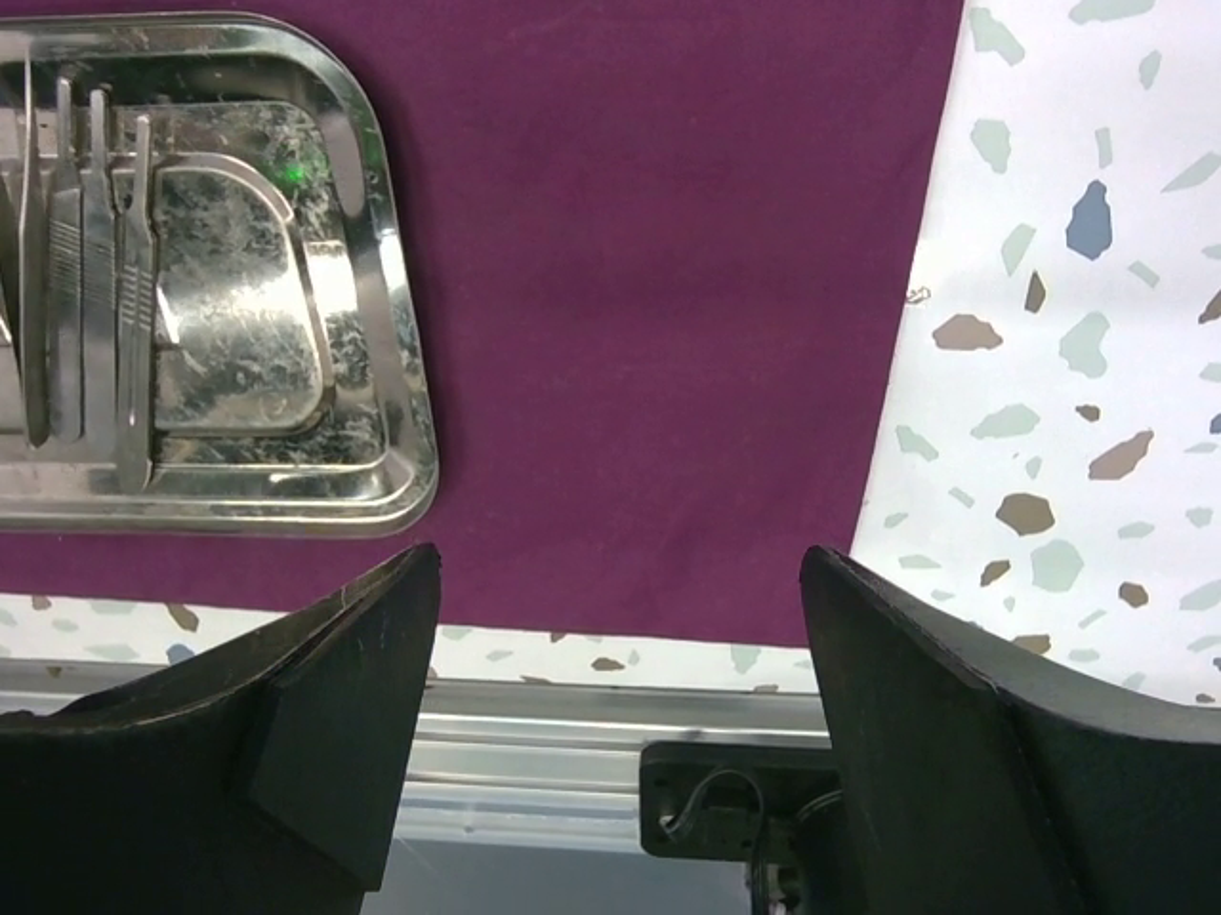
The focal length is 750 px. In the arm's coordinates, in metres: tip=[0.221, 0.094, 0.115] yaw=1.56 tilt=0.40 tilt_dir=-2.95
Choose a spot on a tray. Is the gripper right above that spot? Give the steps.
Tray: at (231, 386)
Where the gripper would land: (649, 377)
Error right in the picture ≈ -0.142 m
Error up in the picture ≈ -0.008 m
Picture right, in the arm's axes = (cos(yaw), sin(yaw)) = (cos(1.56), sin(1.56)) = (0.011, 1.000)
Picture up, in the arm's axes = (-sin(yaw), cos(yaw)) = (-1.000, 0.011)
Move = error right · picture right + error up · picture up = -0.142 · (0.011, 1.000) + (-0.008) · (-1.000, 0.011) = (0.006, -0.142) m
Target = tip + move = (0.221, 0.094) + (0.006, -0.142) = (0.227, -0.048) m
Distance to move = √(0.006² + (-0.142)²) = 0.142 m
Lined up (within 0.02 m)? 0.142 ≥ 0.02, so no
